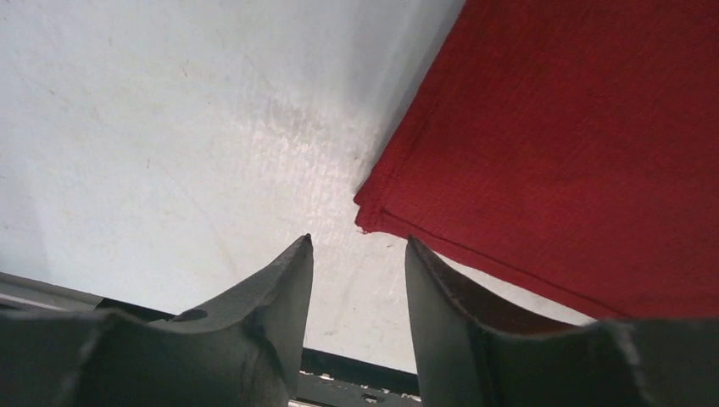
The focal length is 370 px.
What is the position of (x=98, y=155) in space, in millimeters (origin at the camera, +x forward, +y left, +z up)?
(184, 134, 25)

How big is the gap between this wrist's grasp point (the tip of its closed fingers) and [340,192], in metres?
0.045

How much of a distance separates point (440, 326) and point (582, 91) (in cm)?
11.9

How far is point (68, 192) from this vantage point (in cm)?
19.9

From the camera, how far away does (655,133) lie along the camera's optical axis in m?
0.155

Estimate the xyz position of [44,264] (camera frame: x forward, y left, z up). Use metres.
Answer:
(0.232, 0.204, -0.039)

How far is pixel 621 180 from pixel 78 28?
0.248 metres

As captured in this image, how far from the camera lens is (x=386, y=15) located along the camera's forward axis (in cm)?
14.1

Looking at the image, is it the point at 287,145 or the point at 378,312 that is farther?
the point at 378,312

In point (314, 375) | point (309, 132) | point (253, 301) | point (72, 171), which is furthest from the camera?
point (314, 375)

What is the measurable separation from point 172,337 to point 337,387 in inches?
10.99

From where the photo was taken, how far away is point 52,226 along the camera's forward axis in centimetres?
21.4

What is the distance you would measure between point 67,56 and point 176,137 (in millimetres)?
54

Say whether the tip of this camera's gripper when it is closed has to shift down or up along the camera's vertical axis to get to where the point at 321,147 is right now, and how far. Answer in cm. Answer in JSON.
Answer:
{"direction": "up", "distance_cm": 4.4}

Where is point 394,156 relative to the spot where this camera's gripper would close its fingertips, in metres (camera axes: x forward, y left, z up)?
(0.019, -0.016, 0.039)

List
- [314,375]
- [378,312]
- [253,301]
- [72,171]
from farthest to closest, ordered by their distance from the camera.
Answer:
[314,375] > [378,312] > [72,171] > [253,301]

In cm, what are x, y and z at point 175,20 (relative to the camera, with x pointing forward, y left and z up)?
(14.7, 7.6, 7.4)

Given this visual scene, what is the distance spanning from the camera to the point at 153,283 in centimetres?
23.6

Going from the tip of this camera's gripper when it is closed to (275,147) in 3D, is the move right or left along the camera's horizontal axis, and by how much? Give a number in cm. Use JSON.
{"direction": "left", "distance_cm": 4.0}

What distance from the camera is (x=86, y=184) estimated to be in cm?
19.5

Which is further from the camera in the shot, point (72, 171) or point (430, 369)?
point (72, 171)

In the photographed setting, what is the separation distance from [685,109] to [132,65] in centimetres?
23.4

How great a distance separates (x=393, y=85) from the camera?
0.156 m

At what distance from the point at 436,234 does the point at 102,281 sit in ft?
0.715

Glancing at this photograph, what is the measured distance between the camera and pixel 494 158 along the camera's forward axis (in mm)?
166

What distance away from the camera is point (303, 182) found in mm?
185

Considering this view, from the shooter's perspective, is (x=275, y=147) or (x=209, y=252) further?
(x=209, y=252)
